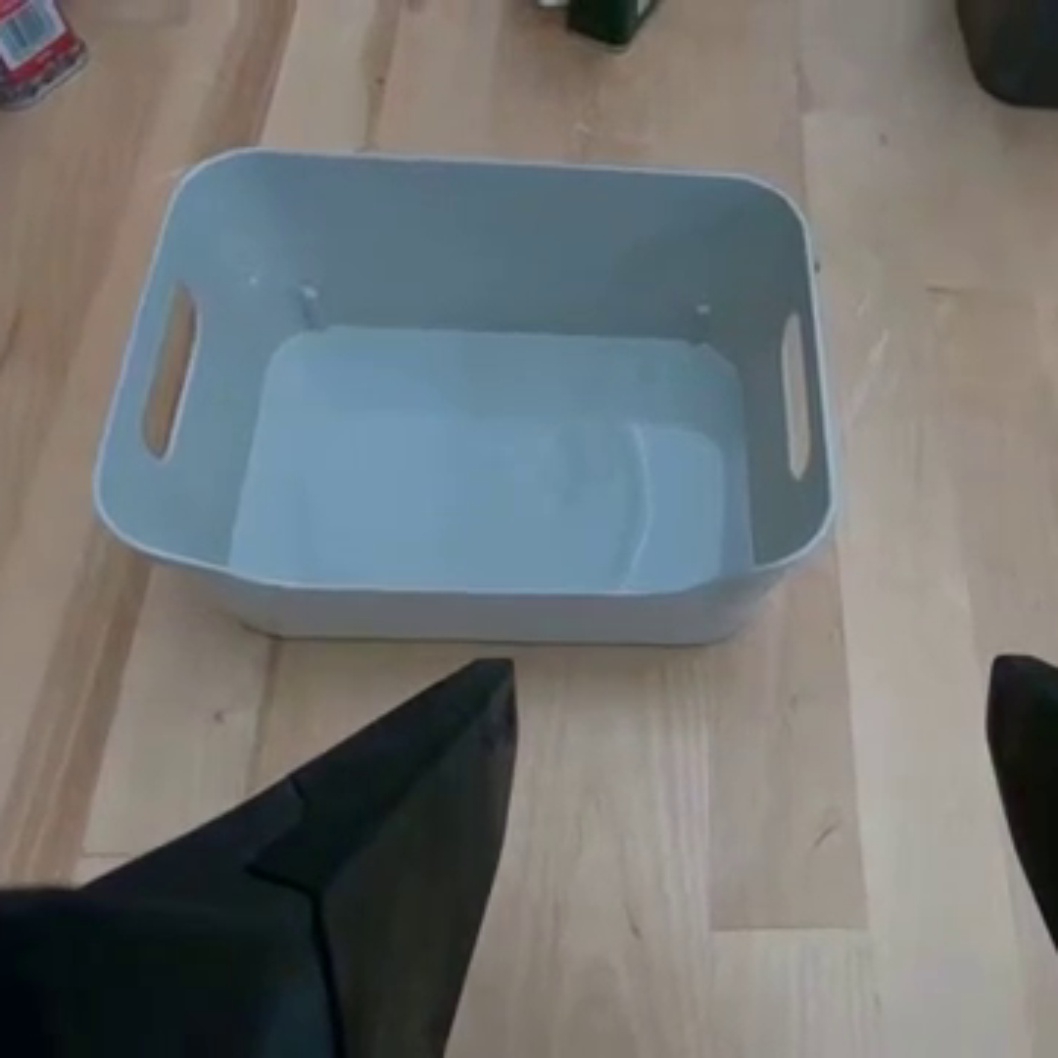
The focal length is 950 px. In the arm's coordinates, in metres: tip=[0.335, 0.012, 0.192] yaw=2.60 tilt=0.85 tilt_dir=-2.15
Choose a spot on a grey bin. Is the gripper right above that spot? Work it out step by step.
Grey bin: at (495, 451)
Going straight down, the gripper lands at: (667, 908)
Gap right in the image: about -0.064 m
Gap up in the image: about 0.154 m
Image right, in the arm's axes = (cos(yaw), sin(yaw)) = (cos(2.60), sin(2.60)) = (-0.857, 0.516)
Image up, in the arm's axes = (-sin(yaw), cos(yaw)) = (-0.516, -0.857)
Move = gap right * image right + gap up * image up = -0.064 * (-0.857, 0.516) + 0.154 * (-0.516, -0.857) = (-0.025, -0.165) m
Goal = tip + move = (0.335, 0.012) + (-0.025, -0.165) = (0.310, -0.153) m
Length of the move = sqrt((-0.025)^2 + (-0.165)^2) = 0.167 m
Lined up (within 0.02 m)? 0.167 >= 0.02, so no
